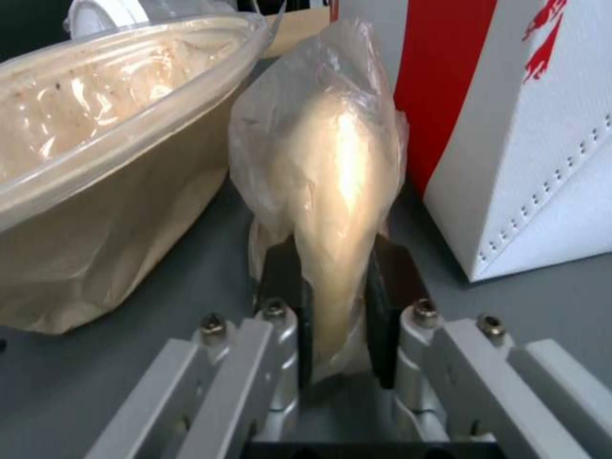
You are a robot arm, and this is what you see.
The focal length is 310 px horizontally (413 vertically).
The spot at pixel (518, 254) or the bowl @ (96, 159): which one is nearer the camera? bowl @ (96, 159)
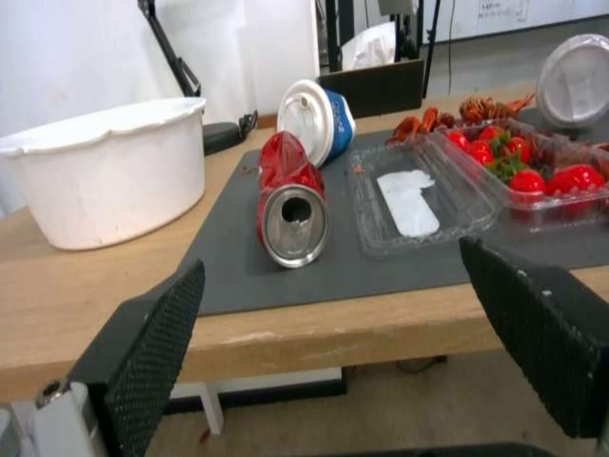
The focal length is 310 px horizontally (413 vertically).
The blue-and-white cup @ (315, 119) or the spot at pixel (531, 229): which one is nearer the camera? spot at pixel (531, 229)
